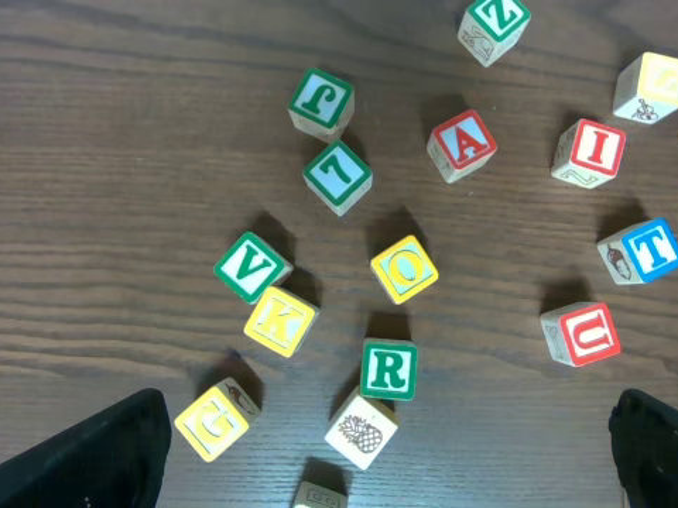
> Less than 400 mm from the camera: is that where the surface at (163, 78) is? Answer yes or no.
Yes.
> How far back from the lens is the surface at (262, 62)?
304 mm.
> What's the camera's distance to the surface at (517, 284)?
281 mm.
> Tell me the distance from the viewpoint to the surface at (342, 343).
284 mm.
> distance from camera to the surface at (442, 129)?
264 mm.
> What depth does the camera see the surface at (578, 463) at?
269 mm.
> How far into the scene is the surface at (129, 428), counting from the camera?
90 mm.
